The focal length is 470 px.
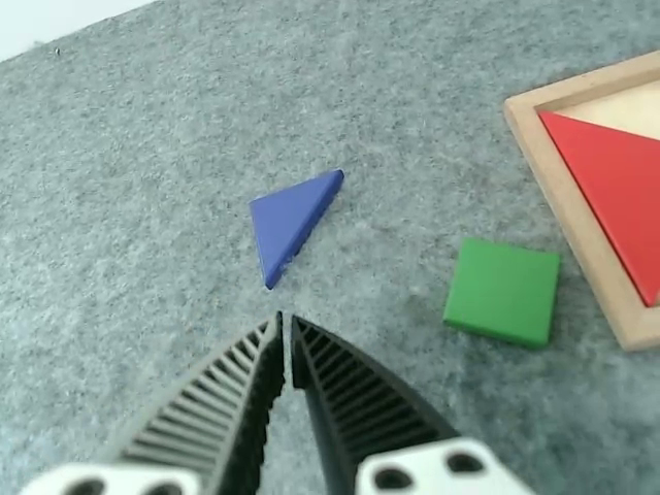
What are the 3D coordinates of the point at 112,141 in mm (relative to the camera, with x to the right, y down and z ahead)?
(-119, -59, 267)

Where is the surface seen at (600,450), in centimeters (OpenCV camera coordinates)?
(8.2, 6.0, 13.8)

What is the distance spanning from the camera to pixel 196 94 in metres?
0.268

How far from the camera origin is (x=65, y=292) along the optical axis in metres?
0.225

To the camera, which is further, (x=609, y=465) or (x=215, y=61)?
(x=215, y=61)

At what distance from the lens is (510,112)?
202 mm

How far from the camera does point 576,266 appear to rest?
6.50 inches

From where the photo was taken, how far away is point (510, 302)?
0.502 ft

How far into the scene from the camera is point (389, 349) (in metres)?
0.169

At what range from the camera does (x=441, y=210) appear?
186 millimetres

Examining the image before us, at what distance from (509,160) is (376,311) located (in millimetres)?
82

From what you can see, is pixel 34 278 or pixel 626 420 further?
pixel 34 278

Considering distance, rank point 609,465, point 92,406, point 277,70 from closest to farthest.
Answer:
1. point 609,465
2. point 92,406
3. point 277,70

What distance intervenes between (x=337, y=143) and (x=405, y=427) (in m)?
0.158

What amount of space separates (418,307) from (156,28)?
0.823 ft

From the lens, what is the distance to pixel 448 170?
0.194m

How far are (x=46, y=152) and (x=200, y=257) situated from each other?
0.144 metres
